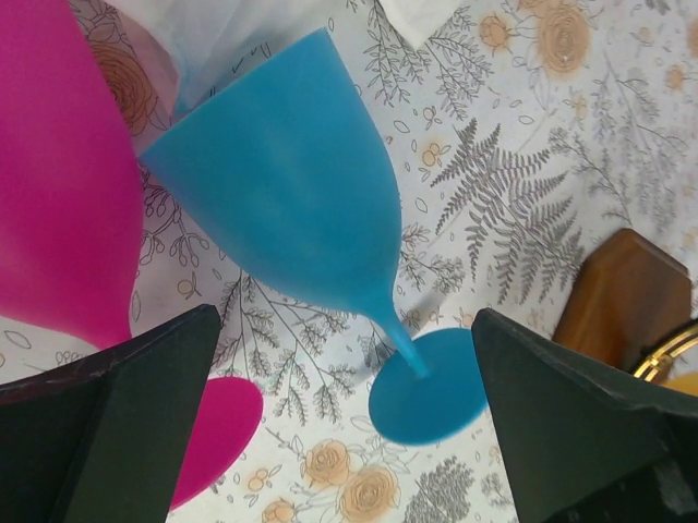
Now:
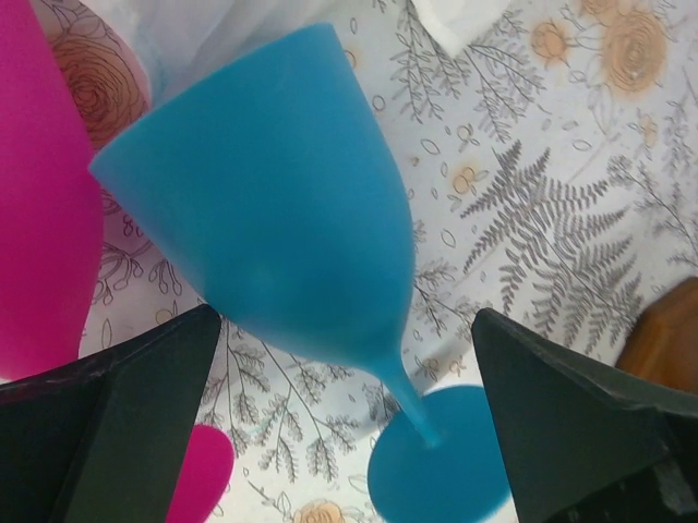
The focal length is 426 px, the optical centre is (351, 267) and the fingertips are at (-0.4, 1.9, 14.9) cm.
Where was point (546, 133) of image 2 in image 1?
[497, 111]
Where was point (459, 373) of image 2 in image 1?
[437, 321]
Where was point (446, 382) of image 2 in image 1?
[427, 329]
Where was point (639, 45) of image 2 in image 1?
[567, 33]
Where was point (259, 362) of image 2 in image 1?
[268, 321]
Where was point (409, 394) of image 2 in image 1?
[402, 337]
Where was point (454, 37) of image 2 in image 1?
[416, 32]
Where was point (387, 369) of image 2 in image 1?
[382, 318]
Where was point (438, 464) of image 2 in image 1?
[428, 391]
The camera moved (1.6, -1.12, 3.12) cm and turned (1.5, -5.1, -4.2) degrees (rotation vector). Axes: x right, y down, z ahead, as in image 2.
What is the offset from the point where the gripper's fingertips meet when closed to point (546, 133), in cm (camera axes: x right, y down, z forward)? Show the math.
In image 1: (497, 111)
Lens distortion: small
With the camera's turn undone = (497, 111) rotated by (-1.5, 5.1, 4.2) degrees = (550, 131)
Parallax in x = 550 − 546 = 4 px, too small to triangulate
Depth by eye ≈ 21.6 cm
Right of the camera ≈ 10.0 cm
Down from the camera ≈ -6.9 cm
From the fingertips = (right, down, depth) − fingertips = (10.0, -6.9, 21.6) − (-0.4, 1.9, 14.9) = (10.4, -8.8, 6.7) cm
Between the fingers? no
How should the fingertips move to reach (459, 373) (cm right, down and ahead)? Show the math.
In image 1: (437, 321)
Lens distortion: small
With the camera's turn undone = (437, 321) rotated by (-1.5, 5.1, 4.2) degrees = (473, 341)
Parallax in y = 341 − 373 = -32 px
Pixels from centre = 341 − 267 = 74 px
Depth = (focal length × move down − pixels from centre × move ahead) ÷ parallax = (426 × (-1.12) − 74 × 3.12) ÷ (-32) = (-477.12 − 230.88) ÷ (-32) = -708 ÷ (-32) = 22.1 cm
Right of the camera = (x − centre x) × depth ÷ focal length = (459 − 351) × 22.1 ÷ 426 = 5.6 cm
Down from the camera = (y − centre y) × depth ÷ focal length = (373 − 267) × 22.1 ÷ 426 = 5.5 cm
From the fingertips = (right, down, depth) − fingertips = (5.6, 5.5, 22.1) − (-0.4, 1.9, 14.9) = (6.0, 3.6, 7.2) cm
Between the fingers? no
